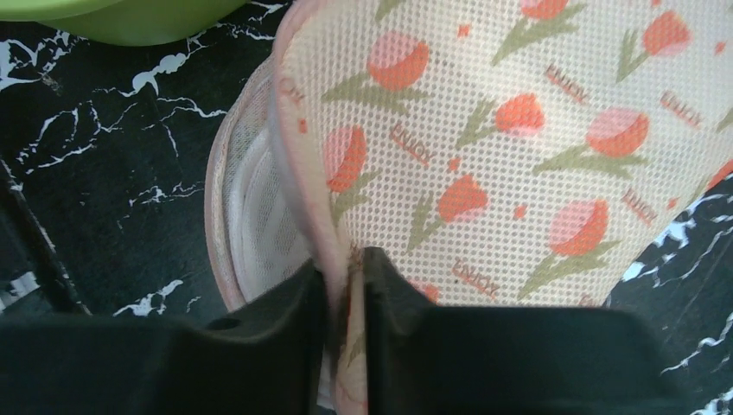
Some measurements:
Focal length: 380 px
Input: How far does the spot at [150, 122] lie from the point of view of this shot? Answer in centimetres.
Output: 17.8 centimetres
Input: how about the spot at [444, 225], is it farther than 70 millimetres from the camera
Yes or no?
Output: Yes
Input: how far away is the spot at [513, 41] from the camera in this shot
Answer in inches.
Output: 6.1 inches
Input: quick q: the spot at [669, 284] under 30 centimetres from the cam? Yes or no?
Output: Yes
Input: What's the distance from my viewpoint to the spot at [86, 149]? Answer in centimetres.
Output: 17.6 centimetres
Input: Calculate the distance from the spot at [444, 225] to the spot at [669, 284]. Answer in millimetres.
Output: 132 millimetres
